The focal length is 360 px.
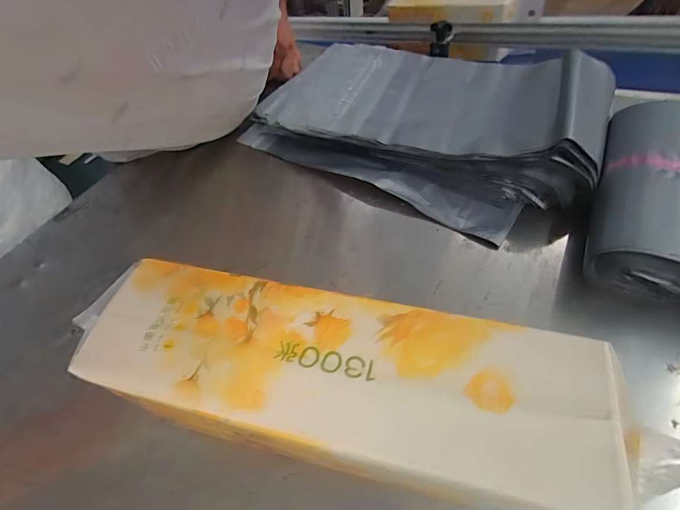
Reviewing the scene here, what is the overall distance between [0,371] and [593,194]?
2.132ft

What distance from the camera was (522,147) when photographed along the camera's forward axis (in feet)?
1.35

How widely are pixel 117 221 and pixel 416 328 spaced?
0.43 meters

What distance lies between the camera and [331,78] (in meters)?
0.57

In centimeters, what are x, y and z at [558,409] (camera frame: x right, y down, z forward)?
(11.3, 8.0, 18.5)

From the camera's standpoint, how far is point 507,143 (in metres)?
0.43

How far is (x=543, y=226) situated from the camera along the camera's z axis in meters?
0.42

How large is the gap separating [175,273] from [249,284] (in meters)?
0.06

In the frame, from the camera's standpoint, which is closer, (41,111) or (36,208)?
(41,111)

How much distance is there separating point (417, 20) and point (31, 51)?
3.157 ft

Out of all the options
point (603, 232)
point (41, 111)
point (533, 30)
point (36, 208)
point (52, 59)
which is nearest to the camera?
point (52, 59)

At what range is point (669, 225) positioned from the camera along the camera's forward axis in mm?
350

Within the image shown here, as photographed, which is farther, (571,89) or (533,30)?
(533,30)

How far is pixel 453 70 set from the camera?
0.56 meters

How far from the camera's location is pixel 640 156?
0.40 m

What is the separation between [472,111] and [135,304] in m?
0.46

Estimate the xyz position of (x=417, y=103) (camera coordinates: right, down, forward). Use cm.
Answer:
(11.1, -21.6, 51.1)

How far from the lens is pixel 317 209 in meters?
0.69

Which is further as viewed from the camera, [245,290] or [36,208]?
[36,208]

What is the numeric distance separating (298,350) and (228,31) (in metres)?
0.29

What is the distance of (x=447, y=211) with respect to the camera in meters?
0.44

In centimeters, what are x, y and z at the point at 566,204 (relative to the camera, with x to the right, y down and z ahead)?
(26.7, -5.9, 42.3)

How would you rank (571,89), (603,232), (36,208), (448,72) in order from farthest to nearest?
(36,208) → (448,72) → (571,89) → (603,232)
